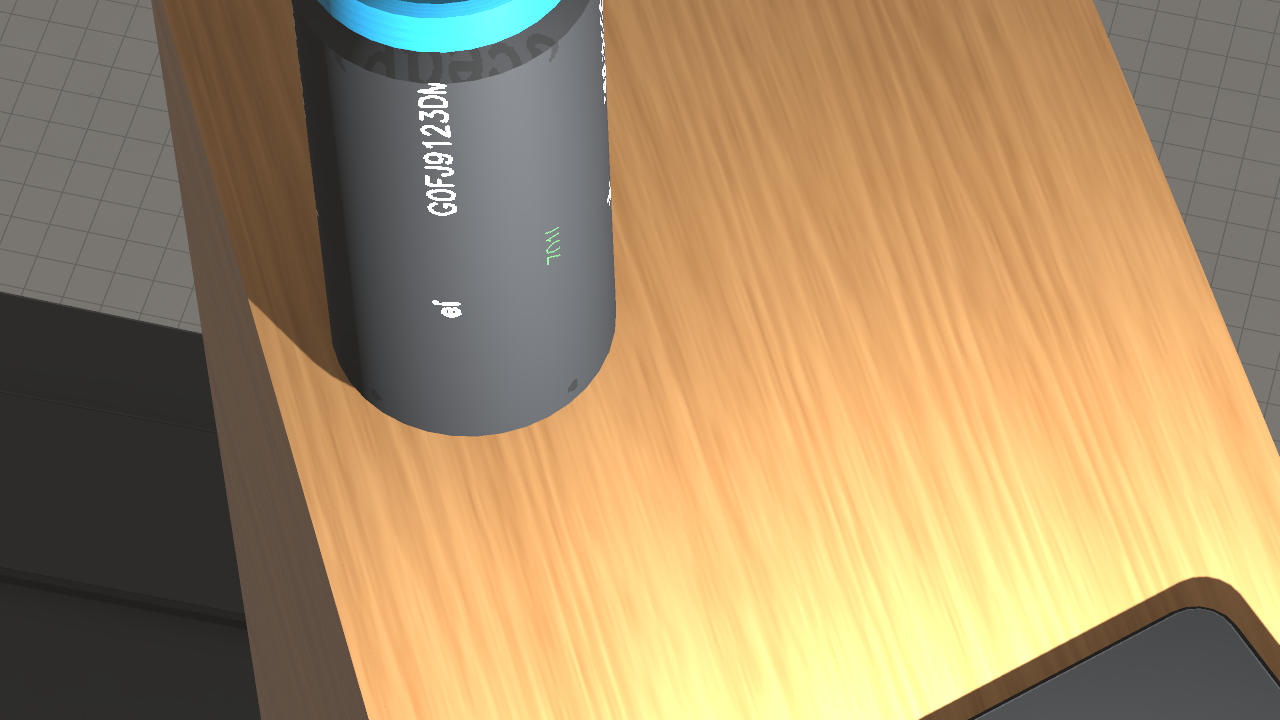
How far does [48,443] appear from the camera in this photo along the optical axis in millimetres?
1860

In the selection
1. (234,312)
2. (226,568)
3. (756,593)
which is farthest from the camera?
(226,568)

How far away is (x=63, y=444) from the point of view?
1860 mm

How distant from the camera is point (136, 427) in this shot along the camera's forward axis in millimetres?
1863

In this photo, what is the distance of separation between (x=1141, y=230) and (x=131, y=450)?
678 millimetres

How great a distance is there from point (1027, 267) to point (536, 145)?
0.507ft

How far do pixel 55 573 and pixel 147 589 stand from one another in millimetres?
31

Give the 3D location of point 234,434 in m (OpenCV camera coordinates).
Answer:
(-0.103, 0.019, 1.408)

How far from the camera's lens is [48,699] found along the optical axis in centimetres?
181.3

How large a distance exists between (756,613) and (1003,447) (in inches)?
2.71

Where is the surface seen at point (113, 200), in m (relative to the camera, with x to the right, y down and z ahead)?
(-0.256, -0.078, 2.698)

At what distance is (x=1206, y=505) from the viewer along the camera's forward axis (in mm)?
1203

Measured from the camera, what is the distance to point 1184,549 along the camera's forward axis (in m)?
1.197

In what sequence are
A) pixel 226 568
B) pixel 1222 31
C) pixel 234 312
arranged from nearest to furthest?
pixel 234 312, pixel 226 568, pixel 1222 31

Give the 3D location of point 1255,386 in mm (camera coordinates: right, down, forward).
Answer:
(291, 13, 2622)

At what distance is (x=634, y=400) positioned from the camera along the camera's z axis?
122.2 centimetres

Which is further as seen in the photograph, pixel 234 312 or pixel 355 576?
pixel 234 312

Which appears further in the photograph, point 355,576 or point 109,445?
point 109,445

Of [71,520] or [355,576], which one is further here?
[71,520]

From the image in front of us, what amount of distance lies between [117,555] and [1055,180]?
648mm

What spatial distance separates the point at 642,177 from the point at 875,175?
0.053 m

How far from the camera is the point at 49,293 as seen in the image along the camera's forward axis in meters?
2.667

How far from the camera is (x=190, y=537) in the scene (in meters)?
1.838
